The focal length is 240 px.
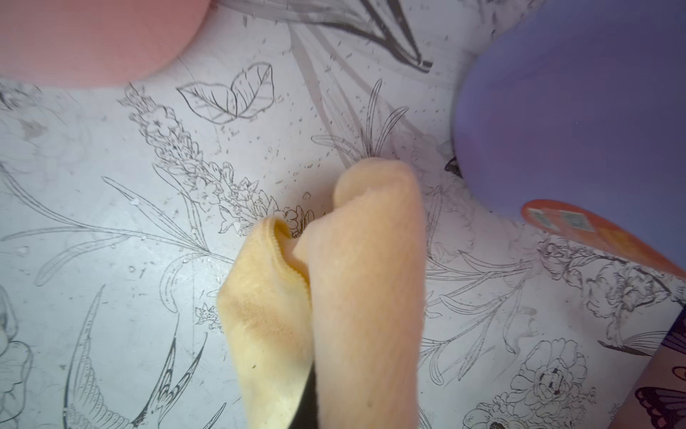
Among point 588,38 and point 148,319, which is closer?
point 588,38

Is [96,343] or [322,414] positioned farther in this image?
[96,343]

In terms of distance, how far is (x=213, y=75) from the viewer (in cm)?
17.1

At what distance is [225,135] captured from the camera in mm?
177

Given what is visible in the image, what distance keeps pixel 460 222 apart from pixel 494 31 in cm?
15.8

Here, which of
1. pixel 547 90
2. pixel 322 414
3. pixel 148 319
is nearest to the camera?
pixel 322 414

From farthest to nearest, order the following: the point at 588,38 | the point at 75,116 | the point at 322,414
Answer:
the point at 75,116 → the point at 588,38 → the point at 322,414

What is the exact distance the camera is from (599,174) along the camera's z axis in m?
0.110

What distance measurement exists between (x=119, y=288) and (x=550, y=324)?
1.368ft

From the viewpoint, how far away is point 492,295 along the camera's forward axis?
24.8 centimetres

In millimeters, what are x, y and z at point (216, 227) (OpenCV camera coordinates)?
(-92, 12, 185)

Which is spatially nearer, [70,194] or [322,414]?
[322,414]

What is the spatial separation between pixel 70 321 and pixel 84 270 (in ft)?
0.122

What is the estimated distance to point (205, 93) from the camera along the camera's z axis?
17.1 centimetres

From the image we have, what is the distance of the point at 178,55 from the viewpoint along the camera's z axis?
0.541 feet

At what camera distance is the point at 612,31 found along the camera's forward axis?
0.298ft

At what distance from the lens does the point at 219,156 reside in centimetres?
17.8

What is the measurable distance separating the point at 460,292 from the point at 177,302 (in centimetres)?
25.3

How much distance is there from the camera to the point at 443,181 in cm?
22.0

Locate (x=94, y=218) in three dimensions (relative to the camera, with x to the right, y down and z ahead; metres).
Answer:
(-0.169, 0.005, 0.167)

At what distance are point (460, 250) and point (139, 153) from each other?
0.902 ft

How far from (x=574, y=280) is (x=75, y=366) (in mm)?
469

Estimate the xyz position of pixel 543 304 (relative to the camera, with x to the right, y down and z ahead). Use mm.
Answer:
(227, 95, 264)
